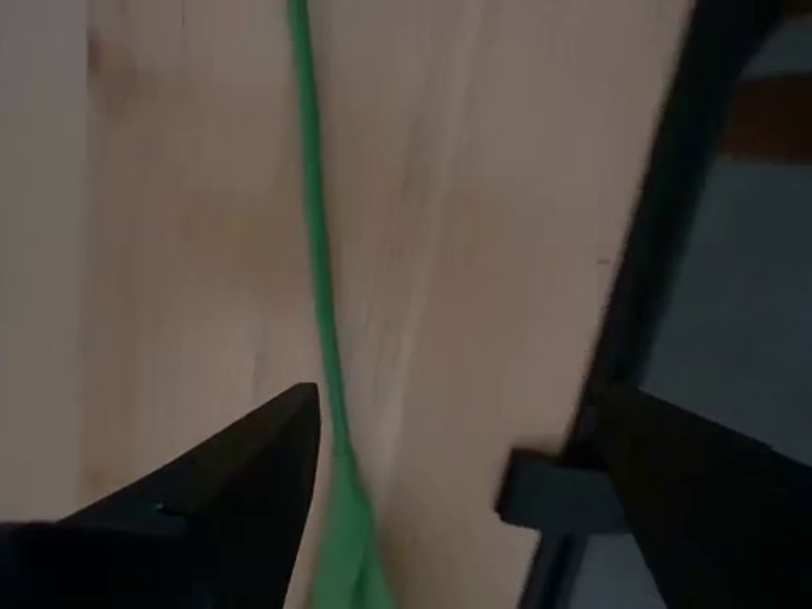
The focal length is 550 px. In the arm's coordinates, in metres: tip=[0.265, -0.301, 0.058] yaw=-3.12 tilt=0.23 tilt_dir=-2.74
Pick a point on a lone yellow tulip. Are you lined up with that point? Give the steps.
Lone yellow tulip: at (325, 318)
Where the gripper would land: (407, 327)
Gap right in the picture ≈ -0.023 m
Gap up in the picture ≈ 0.003 m
Picture right, in the arm's axes = (cos(yaw), sin(yaw)) = (cos(-3.12), sin(-3.12)) = (-1.000, -0.022)
Picture up, in the arm's axes = (-sin(yaw), cos(yaw)) = (0.022, -1.000)
Move = gap right × picture right + gap up × picture up = -0.023 × (-1.000, -0.022) + 0.003 × (0.022, -1.000) = (0.023, -0.002) m
Goal = tip + move = (0.265, -0.301) + (0.023, -0.002) = (0.288, -0.303) m
Length of the move = √(0.023² + (-0.002)²) = 0.023 m
Lined up (within 0.02 m)? 0.023 ≥ 0.02, so no
